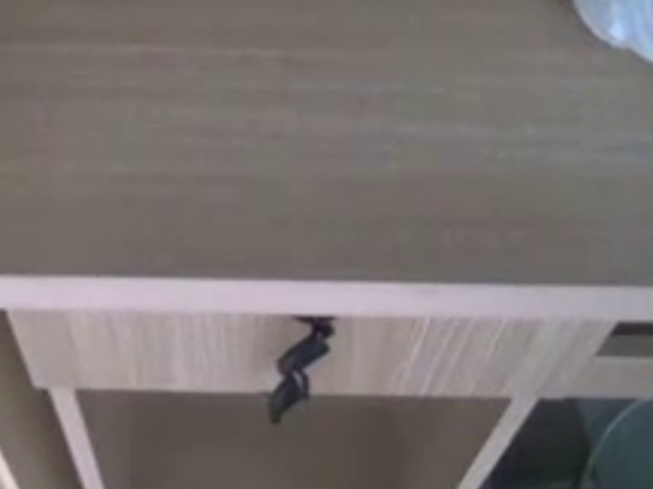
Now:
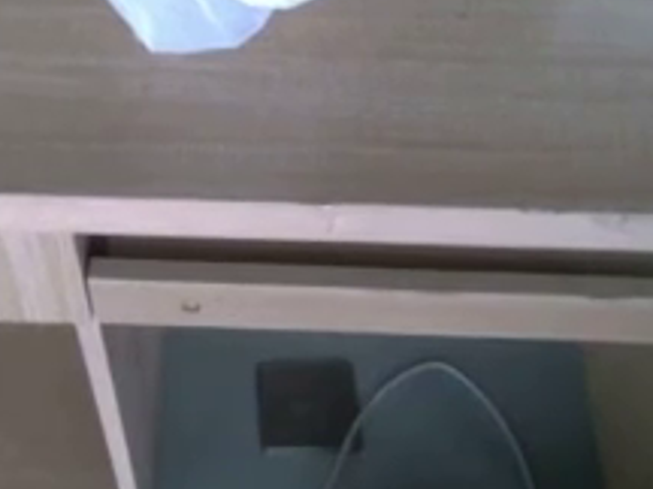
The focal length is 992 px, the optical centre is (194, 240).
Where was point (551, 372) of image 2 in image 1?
out of view
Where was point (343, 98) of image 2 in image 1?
out of view
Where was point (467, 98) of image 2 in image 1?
out of view
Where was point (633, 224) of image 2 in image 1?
out of view
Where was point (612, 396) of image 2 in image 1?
out of view
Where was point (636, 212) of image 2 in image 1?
out of view
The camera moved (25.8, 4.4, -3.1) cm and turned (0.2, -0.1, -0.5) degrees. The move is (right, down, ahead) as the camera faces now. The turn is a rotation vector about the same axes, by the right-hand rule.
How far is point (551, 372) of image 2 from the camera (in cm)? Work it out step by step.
Same point in image 1: out of view, so can't triangulate
Depth ≈ 113.4 cm
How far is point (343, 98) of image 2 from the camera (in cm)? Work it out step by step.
Same point in image 1: out of view, so can't triangulate
Depth ≈ 46.7 cm
